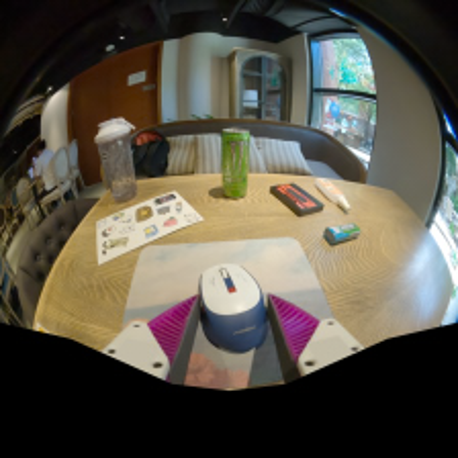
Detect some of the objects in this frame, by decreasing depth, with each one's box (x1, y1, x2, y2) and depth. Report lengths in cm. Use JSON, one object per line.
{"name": "striped pillow", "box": [166, 135, 194, 176], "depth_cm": 118.3}
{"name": "striped pillow", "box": [256, 137, 313, 176], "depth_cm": 114.2}
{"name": "black backpack", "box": [131, 139, 170, 178], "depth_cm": 111.7}
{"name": "striped pillow", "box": [194, 135, 268, 174], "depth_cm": 110.0}
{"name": "white tube", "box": [315, 178, 350, 213], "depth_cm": 45.4}
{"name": "black and red box", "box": [270, 184, 323, 217], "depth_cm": 38.9}
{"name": "white sticker sheet", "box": [96, 190, 202, 266], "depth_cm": 35.5}
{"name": "green can", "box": [221, 129, 249, 198], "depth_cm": 33.9}
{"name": "clear plastic bottle", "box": [94, 119, 137, 202], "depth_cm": 31.1}
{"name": "blue and green packet", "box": [323, 223, 360, 245], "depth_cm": 28.6}
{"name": "mouse pad", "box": [123, 237, 333, 388], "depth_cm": 24.2}

